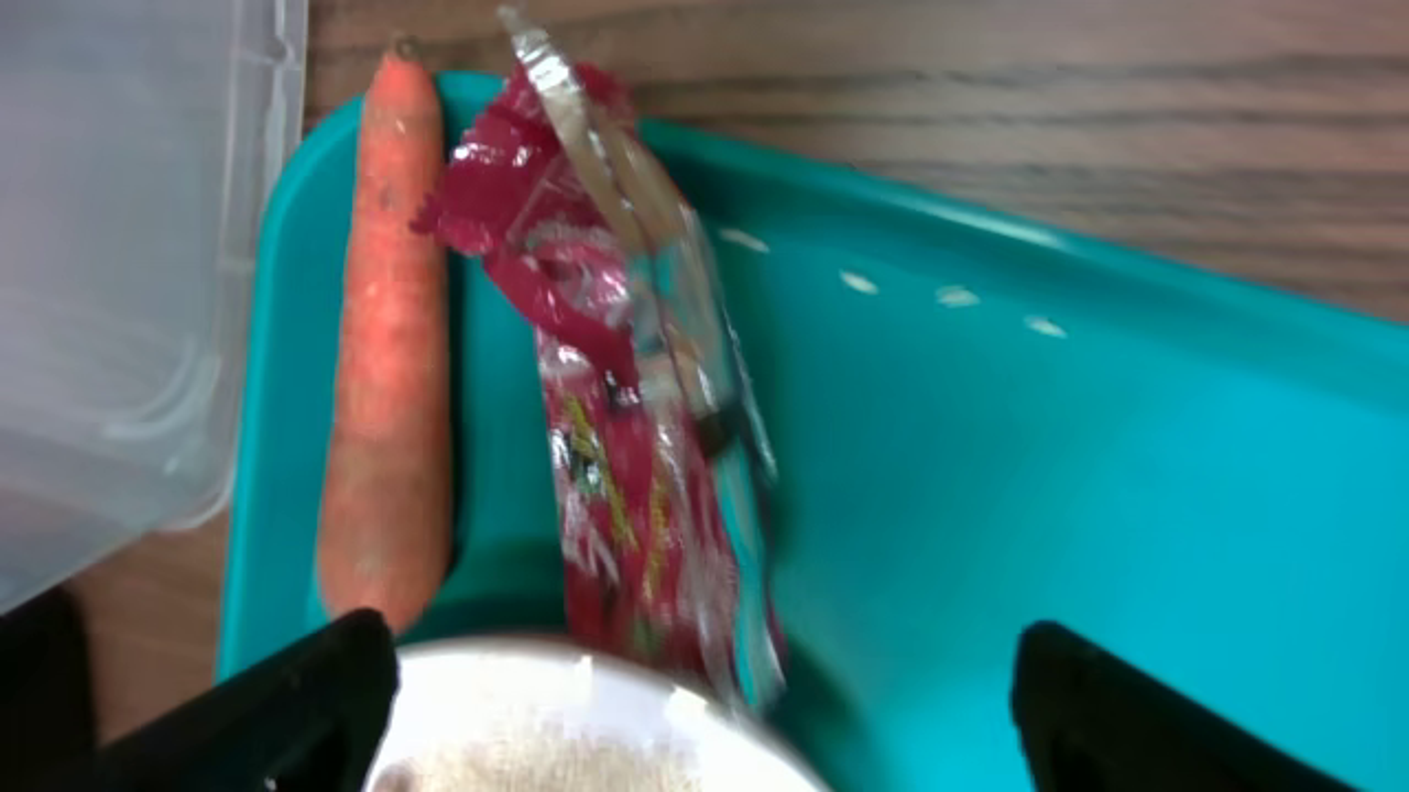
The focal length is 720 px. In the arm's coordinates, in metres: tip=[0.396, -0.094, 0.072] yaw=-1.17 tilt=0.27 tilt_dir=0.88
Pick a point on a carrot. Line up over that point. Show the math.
Carrot: at (384, 520)
Spot straight below the gripper: (725, 542)
Error right in the picture ≈ -0.074 m
Error up in the picture ≈ -0.006 m, ignoring height (the point only appears above the landing spot because of the viewpoint)
Picture right, in the arm's axes = (cos(yaw), sin(yaw)) = (cos(-1.17), sin(-1.17)) = (0.390, -0.921)
Picture up, in the arm's axes = (-sin(yaw), cos(yaw)) = (0.921, 0.390)
Move = error right × picture right + error up × picture up = -0.074 × (0.390, -0.921) + (-0.006) × (0.921, 0.390) = (-0.034, 0.066) m
Goal = tip + move = (0.396, -0.094) + (-0.034, 0.066) = (0.362, -0.028) m
Length of the move = √((-0.034)² + 0.066²) = 0.074 m
Already lined up (within 0.02 m)? 0.074 ≥ 0.02, so no
